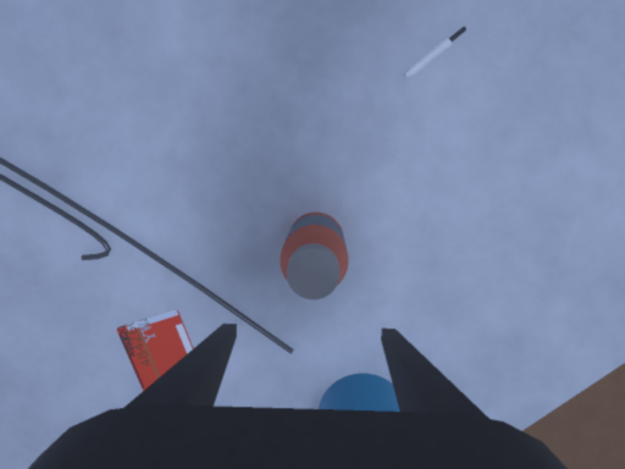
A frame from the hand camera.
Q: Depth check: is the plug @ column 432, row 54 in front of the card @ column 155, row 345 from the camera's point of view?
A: Yes
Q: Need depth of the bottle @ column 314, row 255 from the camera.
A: 10.0 inches
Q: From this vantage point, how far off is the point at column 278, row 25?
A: 12.7 inches
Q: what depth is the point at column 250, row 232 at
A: 13.8 inches
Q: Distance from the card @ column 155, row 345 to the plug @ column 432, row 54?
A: 12.1 inches
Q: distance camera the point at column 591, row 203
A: 13.4 inches
